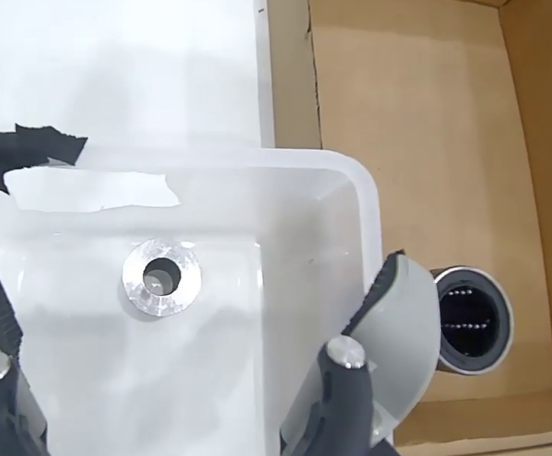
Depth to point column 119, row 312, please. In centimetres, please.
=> About 20.2 centimetres from the camera.
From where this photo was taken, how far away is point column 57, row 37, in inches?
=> Depth: 8.9 inches.
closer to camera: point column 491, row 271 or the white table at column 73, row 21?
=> The white table at column 73, row 21 is closer.
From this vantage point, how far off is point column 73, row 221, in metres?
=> Point column 73, row 221 sits about 0.187 metres away.
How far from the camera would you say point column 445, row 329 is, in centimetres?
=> Somewhere near 20.5 centimetres.
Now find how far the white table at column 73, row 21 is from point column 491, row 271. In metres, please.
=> It's about 0.340 metres.
